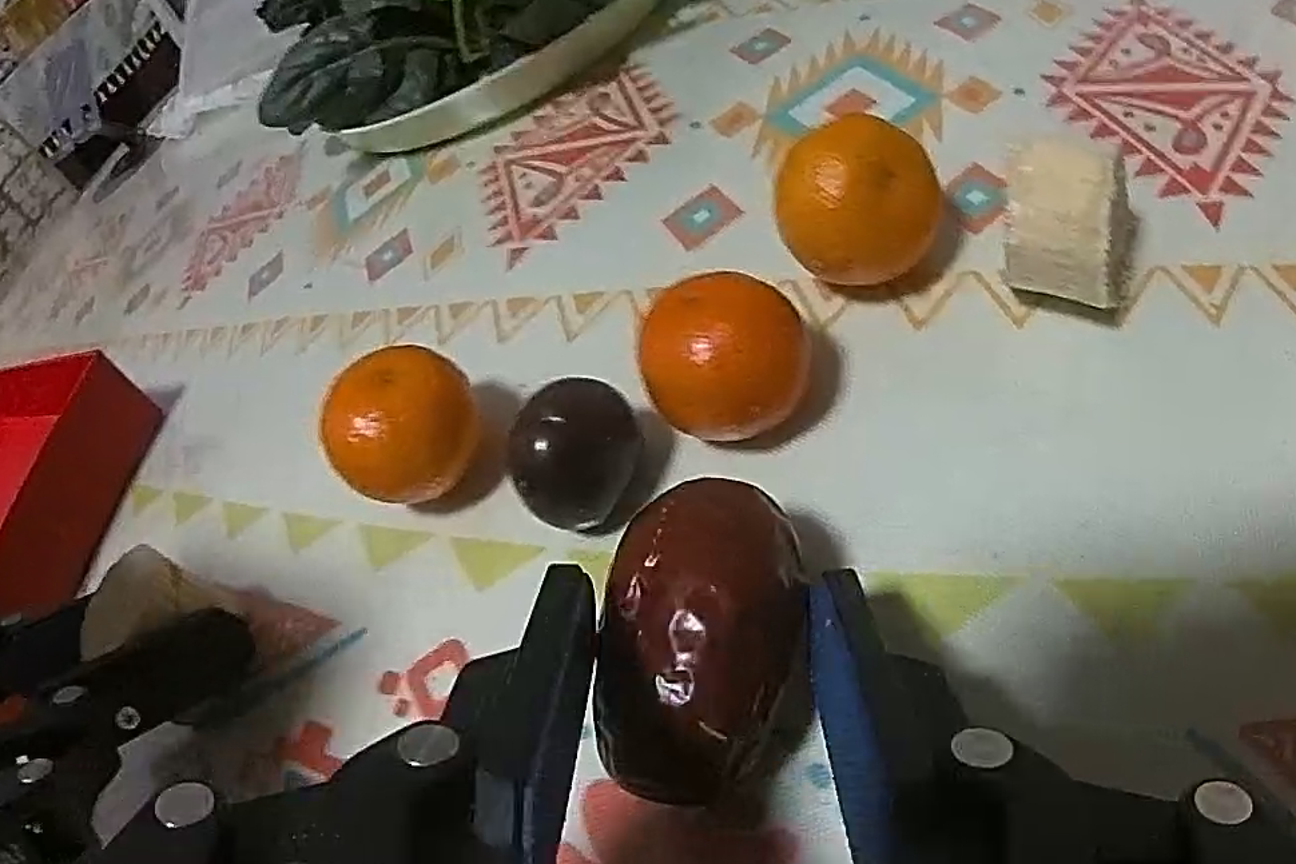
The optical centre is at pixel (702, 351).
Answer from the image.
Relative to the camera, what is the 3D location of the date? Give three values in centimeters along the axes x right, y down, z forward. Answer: [0.1, 3.6, 10.6]
